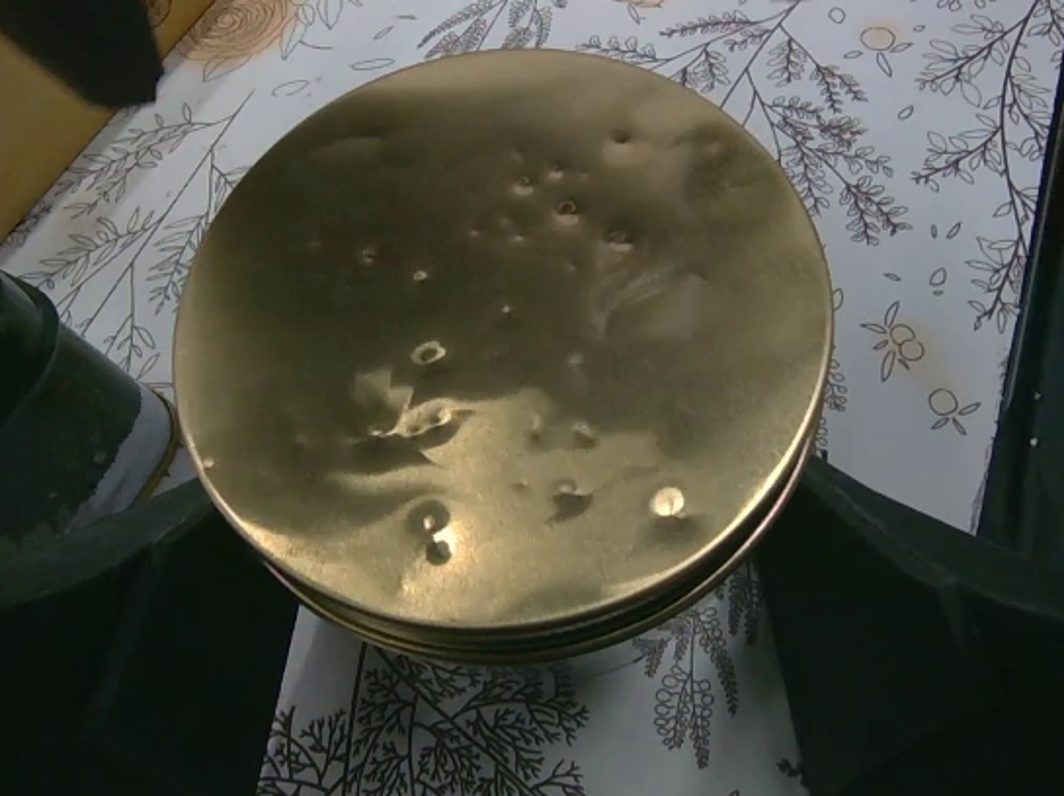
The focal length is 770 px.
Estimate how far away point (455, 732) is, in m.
0.135
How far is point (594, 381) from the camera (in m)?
0.088
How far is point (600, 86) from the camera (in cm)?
10.7
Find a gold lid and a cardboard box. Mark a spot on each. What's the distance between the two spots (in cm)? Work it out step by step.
Gold lid: at (504, 322), depth ≈ 9.2 cm
Cardboard box: at (10, 131), depth ≈ 19.7 cm
Difference across the image ≈ 14.4 cm
Depth difference = 19.7 − 9.2 = 10.5 cm
Straight-line distance = √(difference across the image² + depth difference²) = √(14.4² + 10.5²) = 17.8 cm
